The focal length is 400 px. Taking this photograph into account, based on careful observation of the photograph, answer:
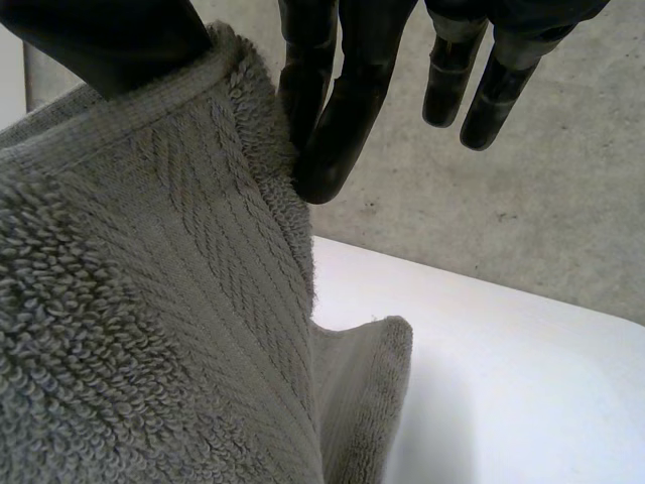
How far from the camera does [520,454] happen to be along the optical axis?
0.30 m

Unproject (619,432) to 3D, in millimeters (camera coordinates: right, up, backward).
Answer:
(259, -167, -340)

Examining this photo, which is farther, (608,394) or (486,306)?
(486,306)

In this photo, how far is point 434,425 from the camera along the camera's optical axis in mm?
320

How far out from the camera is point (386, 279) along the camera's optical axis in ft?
1.91

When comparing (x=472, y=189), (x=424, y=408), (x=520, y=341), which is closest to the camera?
(x=424, y=408)

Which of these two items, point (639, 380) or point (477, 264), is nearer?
point (639, 380)

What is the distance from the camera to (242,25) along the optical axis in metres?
0.67

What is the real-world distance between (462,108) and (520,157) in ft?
0.37

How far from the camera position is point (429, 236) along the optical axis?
649 millimetres

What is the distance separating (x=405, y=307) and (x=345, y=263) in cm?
13.4

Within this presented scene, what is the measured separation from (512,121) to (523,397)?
39.0 centimetres

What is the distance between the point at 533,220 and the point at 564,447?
364mm

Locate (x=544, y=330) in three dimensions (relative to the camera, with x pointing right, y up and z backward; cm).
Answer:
(28.8, -11.7, -50.2)

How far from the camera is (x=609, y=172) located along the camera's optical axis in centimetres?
54.7

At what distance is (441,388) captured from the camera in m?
0.36

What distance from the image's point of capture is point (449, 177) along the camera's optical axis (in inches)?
24.33

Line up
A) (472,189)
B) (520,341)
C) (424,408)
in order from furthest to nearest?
1. (472,189)
2. (520,341)
3. (424,408)

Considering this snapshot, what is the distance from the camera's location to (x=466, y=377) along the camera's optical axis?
383mm

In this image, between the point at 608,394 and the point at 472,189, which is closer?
the point at 608,394

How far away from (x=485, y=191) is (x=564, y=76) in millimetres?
183

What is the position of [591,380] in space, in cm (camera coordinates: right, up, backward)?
(27.8, -14.5, -40.2)

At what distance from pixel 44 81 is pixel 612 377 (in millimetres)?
1102
